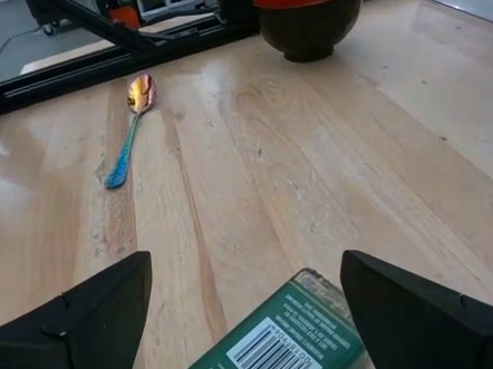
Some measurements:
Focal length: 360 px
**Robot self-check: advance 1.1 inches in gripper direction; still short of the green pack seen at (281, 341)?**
No.

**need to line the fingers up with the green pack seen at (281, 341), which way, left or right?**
Right.

